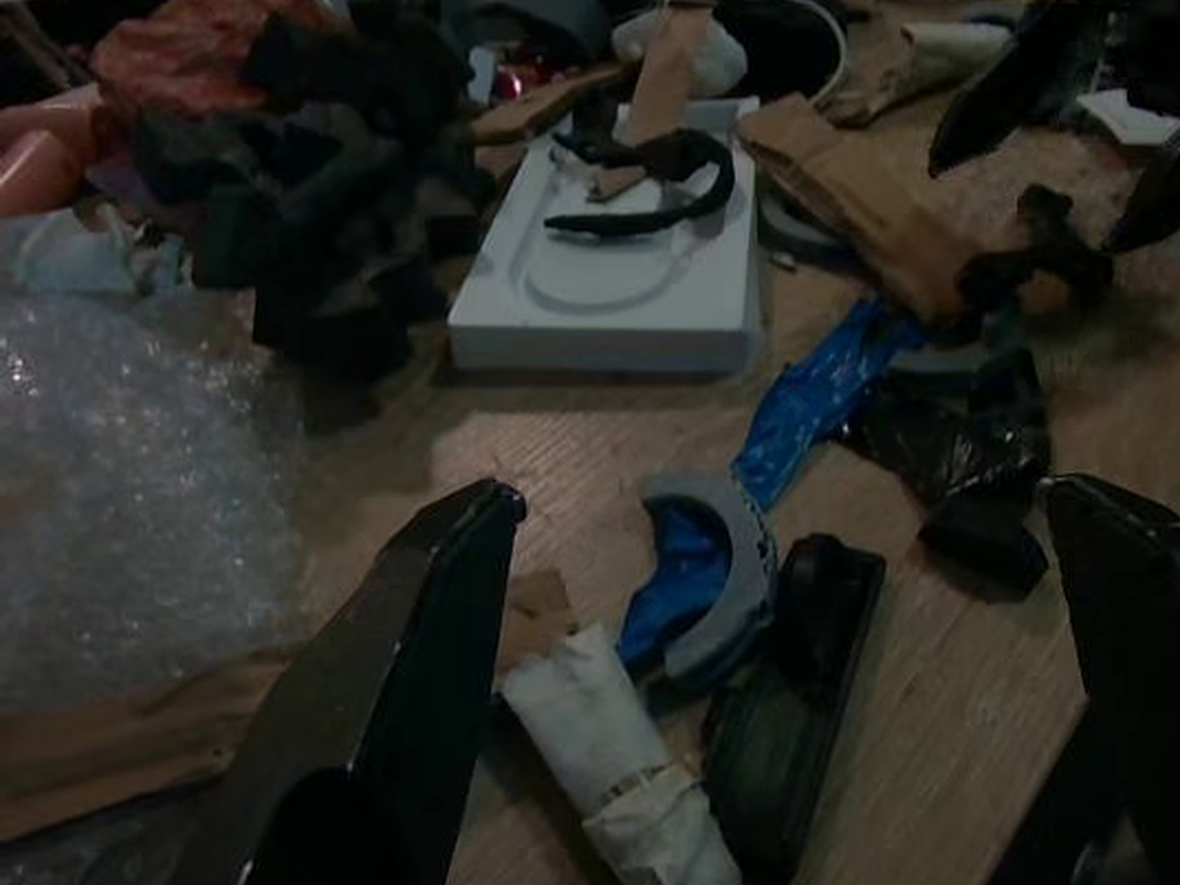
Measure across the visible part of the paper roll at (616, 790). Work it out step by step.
Real size ≈ 2.3 cm
Endpoints: (578, 812), (672, 759)
Apparent size = √((672 − 578)² + (812 − 759)²) = 108 px
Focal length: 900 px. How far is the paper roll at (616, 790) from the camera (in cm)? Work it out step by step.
Distance from the camera = focal length × real size ÷ apparent size = 900 × 2.3 ÷ 108 = 19.2 cm
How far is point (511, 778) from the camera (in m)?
0.206
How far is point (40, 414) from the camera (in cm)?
23.1
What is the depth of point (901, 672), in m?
0.224
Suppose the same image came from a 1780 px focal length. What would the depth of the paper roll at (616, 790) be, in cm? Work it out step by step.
Distance from the camera = focal length × real size ÷ apparent size = 1780 × 2.3 ÷ 108 = 37.9 cm
